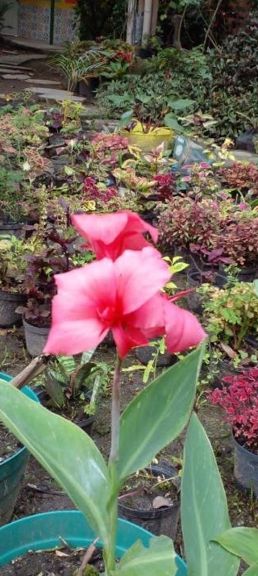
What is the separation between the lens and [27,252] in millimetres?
3452

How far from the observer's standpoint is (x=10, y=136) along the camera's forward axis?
15.1 feet

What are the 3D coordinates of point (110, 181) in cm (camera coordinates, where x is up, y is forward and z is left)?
(83, 487, 14)

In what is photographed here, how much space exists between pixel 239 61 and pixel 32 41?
8372mm

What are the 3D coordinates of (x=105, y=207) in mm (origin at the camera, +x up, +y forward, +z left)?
(501, 3885, 148)

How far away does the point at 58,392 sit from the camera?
244 cm

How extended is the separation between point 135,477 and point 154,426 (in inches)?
46.5

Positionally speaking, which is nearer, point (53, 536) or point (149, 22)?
point (53, 536)

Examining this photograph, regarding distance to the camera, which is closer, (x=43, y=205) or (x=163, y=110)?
(x=43, y=205)

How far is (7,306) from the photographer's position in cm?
343

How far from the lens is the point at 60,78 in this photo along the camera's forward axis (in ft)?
34.8

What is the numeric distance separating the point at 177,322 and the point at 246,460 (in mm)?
1699

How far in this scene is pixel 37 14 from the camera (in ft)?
49.4

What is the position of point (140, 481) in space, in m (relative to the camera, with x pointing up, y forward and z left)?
(-0.67, 2.14, -0.04)

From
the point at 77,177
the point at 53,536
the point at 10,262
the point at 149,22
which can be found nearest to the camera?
the point at 53,536

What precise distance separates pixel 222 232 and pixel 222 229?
0.10 ft

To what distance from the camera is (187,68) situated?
859cm

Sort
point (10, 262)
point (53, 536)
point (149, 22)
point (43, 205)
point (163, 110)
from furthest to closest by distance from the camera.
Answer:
point (149, 22) → point (163, 110) → point (43, 205) → point (10, 262) → point (53, 536)

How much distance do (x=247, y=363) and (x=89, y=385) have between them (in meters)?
0.80

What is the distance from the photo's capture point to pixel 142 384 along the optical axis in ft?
10.1

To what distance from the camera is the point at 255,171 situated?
16.4 feet

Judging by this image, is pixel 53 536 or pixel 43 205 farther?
pixel 43 205

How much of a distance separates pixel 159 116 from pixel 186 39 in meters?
3.81
